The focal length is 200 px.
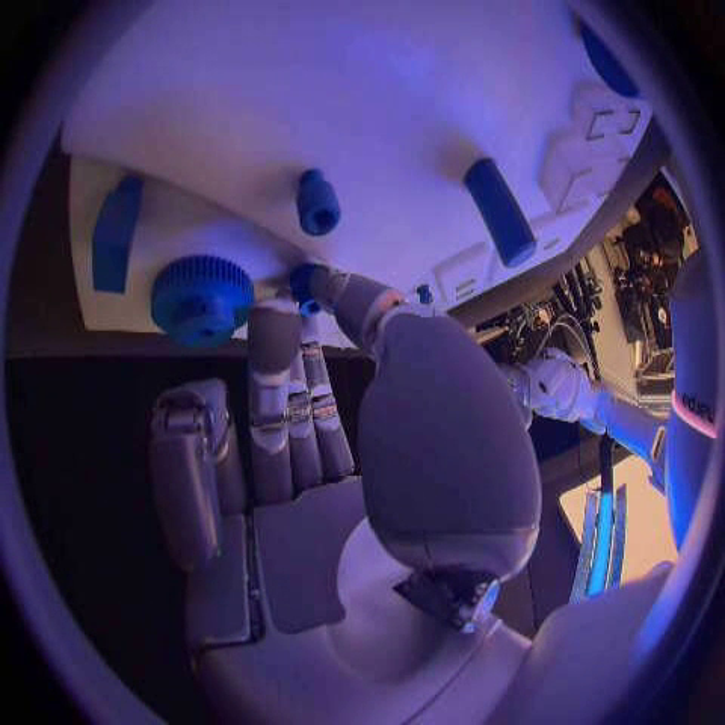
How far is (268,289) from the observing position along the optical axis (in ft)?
0.400

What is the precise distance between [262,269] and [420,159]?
9.1 centimetres

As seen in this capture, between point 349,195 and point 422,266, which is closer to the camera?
point 349,195

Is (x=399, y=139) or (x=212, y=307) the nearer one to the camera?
(x=399, y=139)

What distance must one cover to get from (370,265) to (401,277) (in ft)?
0.145

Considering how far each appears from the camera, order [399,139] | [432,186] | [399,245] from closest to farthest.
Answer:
[399,139]
[432,186]
[399,245]

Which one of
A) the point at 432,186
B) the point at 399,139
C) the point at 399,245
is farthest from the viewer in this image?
the point at 399,245

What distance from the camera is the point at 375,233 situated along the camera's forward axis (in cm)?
10.1

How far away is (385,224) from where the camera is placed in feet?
0.316

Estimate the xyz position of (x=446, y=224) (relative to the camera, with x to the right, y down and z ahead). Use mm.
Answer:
(55, -69, 108)

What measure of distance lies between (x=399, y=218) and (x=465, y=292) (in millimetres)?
176

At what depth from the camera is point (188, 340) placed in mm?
94

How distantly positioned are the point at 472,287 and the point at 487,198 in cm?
18.4

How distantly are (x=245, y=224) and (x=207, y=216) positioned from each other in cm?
1.7

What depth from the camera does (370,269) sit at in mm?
138

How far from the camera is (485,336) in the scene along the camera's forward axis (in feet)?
4.666

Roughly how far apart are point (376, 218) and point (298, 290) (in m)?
0.053

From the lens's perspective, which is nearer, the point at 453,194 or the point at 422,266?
the point at 453,194

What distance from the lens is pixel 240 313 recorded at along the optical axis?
10.8 cm

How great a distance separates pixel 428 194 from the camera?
0.269 ft

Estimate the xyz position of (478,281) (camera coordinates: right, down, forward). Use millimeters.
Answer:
(142, -77, 208)

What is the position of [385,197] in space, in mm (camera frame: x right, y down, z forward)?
(13, -60, 80)

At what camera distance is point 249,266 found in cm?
9.8
